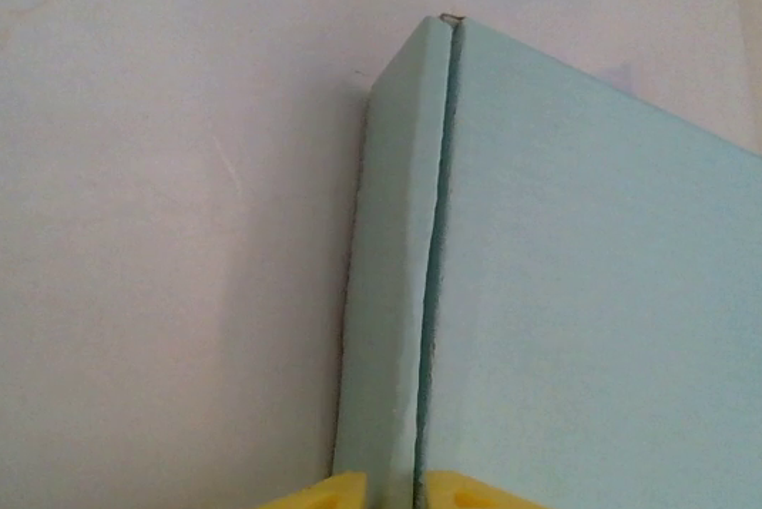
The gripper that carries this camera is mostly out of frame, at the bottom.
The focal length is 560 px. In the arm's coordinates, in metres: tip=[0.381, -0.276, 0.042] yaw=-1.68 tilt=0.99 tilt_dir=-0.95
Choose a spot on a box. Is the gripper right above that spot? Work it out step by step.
Box: at (594, 292)
Spot straight below the gripper: (394, 501)
Offset right in the image ~ 0.040 m
Offset up in the image ~ 0.037 m
Image right, in the arm's axes = (cos(yaw), sin(yaw)) = (cos(-1.68), sin(-1.68)) = (-0.109, -0.994)
Image up, in the arm's axes = (-sin(yaw), cos(yaw)) = (0.994, -0.109)
Move = offset right * image right + offset up * image up = 0.040 * (-0.109, -0.994) + 0.037 * (0.994, -0.109) = (0.032, -0.044) m
Goal = tip + move = (0.381, -0.276) + (0.032, -0.044) = (0.413, -0.320) m
Length of the move = sqrt(0.032**2 + (-0.044)**2) = 0.054 m
Lined up (within 0.02 m)? 0.054 >= 0.02, so no
